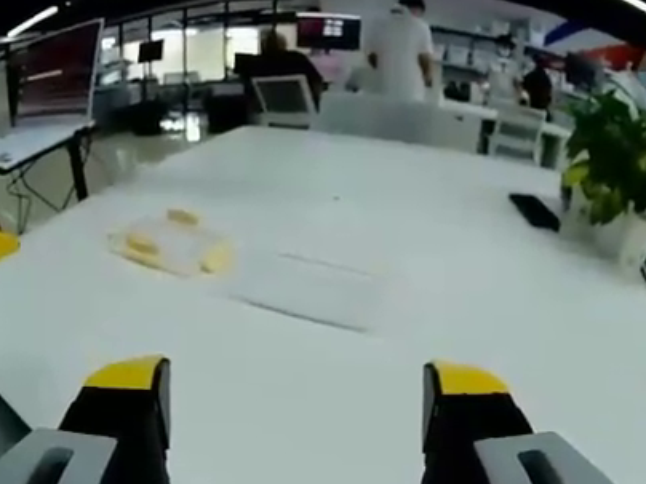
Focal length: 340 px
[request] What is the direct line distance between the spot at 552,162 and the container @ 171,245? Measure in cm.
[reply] 340.0 cm.
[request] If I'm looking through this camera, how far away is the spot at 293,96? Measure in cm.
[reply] 217.5 cm.
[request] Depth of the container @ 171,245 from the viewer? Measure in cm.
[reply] 46.0 cm.
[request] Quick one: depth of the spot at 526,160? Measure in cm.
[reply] 274.4 cm.
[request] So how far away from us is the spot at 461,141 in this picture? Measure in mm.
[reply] 2518 mm.
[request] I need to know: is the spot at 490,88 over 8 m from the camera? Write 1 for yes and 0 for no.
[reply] 0
